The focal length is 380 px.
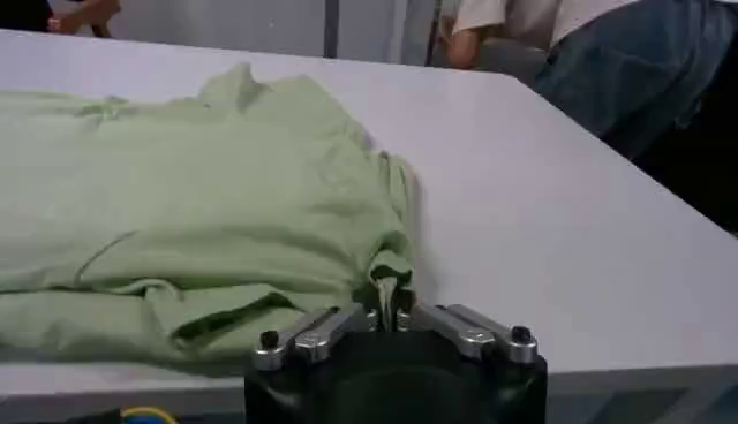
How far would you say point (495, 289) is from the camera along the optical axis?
0.849 ft

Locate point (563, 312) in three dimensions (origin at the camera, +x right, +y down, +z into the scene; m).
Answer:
(0.125, 0.062, 0.251)

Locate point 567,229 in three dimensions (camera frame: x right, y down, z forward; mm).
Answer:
(164, 9, 322)

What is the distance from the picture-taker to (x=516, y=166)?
1.306 ft

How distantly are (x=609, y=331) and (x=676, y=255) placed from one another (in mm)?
130

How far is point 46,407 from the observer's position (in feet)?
0.592

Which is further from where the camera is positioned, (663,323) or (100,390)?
(663,323)

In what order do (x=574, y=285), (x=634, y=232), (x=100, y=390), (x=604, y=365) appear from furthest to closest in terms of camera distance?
(x=634, y=232)
(x=574, y=285)
(x=604, y=365)
(x=100, y=390)

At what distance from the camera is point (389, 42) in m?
1.869

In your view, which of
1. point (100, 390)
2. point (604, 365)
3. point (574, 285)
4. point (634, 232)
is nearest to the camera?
point (100, 390)

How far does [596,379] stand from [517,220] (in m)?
0.136

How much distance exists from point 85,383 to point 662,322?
343 mm

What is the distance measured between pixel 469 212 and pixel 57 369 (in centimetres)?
28.6

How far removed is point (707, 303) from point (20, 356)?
427mm

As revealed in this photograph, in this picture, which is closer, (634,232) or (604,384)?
(604,384)

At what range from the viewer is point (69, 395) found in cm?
17.9

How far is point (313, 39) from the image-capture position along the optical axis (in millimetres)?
1856

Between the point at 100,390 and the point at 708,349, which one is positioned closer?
the point at 100,390

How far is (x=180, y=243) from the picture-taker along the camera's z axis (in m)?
0.239

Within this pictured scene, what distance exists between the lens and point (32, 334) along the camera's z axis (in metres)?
0.187

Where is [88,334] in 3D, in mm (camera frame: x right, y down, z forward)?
(-142, 57, 188)

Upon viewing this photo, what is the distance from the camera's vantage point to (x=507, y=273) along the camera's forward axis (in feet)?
0.894

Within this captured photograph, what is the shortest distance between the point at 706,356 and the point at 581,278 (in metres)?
0.083
